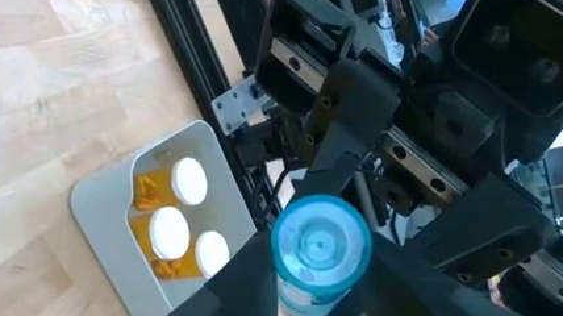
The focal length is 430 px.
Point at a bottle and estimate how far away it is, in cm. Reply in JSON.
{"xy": [321, 236], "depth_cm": 9.5}
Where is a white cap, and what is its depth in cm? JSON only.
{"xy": [190, 183], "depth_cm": 40.1}
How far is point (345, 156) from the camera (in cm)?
15.2
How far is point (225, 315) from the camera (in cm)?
6.4
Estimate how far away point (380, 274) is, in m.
0.087
